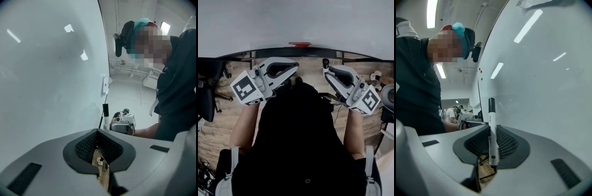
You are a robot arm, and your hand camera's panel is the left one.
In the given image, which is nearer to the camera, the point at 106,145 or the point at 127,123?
the point at 106,145

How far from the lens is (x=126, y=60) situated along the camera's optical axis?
1770 millimetres

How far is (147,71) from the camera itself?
1.856 meters

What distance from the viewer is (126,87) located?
93.99 inches

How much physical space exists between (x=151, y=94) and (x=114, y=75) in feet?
6.137

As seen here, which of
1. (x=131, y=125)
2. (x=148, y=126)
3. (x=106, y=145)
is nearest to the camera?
(x=106, y=145)

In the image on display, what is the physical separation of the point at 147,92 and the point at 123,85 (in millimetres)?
1097

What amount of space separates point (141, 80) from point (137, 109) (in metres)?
1.375

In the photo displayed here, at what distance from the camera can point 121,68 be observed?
7.003ft

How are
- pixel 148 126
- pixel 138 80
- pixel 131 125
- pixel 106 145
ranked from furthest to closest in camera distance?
1. pixel 138 80
2. pixel 148 126
3. pixel 131 125
4. pixel 106 145

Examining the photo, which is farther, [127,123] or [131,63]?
[131,63]

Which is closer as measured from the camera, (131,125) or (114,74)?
(131,125)

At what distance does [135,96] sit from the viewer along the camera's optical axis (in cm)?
216.0

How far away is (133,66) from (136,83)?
2.713ft

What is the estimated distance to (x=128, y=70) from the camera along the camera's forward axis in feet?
6.972

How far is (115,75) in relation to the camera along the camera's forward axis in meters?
2.608

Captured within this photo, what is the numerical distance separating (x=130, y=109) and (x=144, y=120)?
0.663m

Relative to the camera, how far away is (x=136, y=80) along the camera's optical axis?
2388mm

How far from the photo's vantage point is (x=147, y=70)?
5.836 feet

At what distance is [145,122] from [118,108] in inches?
44.02

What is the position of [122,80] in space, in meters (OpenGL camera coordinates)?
(1.125, 0.807, -2.541)

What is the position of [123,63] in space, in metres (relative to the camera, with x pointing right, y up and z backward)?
(0.936, 1.283, -1.907)

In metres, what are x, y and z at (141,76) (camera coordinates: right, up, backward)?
(1.880, 0.921, -2.164)
